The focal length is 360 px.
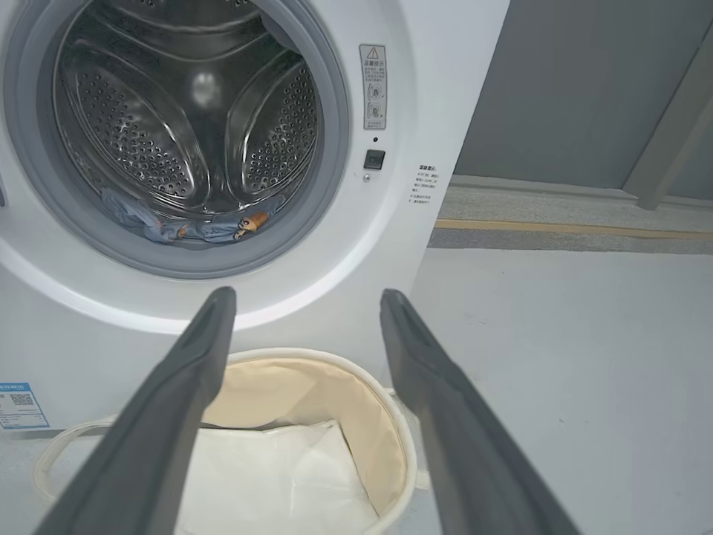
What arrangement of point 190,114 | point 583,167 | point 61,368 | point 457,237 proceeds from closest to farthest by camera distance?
point 61,368
point 190,114
point 457,237
point 583,167

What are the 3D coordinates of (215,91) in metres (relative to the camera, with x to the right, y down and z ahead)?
(-0.289, -0.362, 0.728)

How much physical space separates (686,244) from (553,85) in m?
1.08

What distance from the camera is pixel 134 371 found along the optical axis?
0.50 metres

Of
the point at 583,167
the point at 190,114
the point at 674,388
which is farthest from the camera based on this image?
the point at 583,167

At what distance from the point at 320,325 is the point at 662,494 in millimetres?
771

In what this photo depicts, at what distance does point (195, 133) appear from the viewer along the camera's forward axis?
0.75 meters

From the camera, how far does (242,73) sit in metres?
0.73

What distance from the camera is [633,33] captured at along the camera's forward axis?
1671 mm

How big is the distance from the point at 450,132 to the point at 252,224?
0.951ft

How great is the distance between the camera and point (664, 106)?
197.1 cm

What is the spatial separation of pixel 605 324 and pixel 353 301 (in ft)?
3.52

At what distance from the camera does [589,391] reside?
940mm

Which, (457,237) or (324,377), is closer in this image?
(324,377)

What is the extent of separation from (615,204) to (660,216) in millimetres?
257

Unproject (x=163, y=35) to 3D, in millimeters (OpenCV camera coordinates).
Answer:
(-354, -429, 640)

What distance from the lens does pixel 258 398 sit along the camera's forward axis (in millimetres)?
543

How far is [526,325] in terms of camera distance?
3.720ft

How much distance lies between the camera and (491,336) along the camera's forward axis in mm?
1054

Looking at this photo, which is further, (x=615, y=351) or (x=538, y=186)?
(x=538, y=186)

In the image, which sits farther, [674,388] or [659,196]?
[659,196]

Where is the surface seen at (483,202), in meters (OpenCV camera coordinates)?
(0.548, -0.279, 1.633)

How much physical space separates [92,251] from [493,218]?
140.7cm
